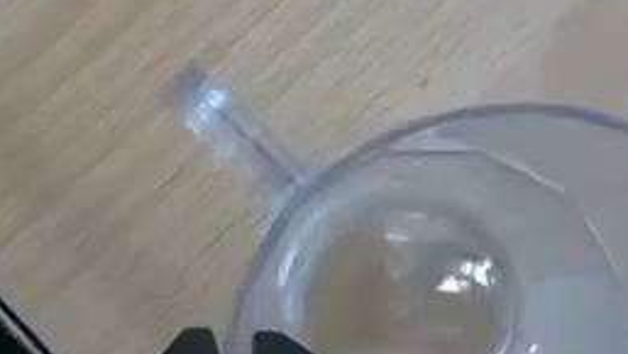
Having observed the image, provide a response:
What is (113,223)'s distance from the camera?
17.9 cm

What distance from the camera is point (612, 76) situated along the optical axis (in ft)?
0.620

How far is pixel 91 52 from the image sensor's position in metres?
0.178

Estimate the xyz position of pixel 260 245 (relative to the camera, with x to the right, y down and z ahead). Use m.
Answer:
(-0.013, 0.016, 0.180)

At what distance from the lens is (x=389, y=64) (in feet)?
0.604

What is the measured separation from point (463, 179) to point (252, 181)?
0.151 feet

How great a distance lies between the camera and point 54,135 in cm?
17.7

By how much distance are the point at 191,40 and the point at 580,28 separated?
8.5 cm

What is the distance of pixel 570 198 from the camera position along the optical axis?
18.7 cm

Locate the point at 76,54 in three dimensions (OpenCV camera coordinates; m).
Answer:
(-0.055, -0.028, 0.178)

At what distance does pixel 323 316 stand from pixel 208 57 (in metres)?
0.064

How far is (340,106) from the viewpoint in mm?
183

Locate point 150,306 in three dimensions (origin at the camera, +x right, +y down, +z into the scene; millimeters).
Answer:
(-38, 30, 179)

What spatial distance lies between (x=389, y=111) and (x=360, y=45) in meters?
0.016

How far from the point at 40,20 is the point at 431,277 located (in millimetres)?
105

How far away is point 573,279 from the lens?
0.612 feet

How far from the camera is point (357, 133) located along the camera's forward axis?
0.183 metres

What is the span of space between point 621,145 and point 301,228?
72 millimetres
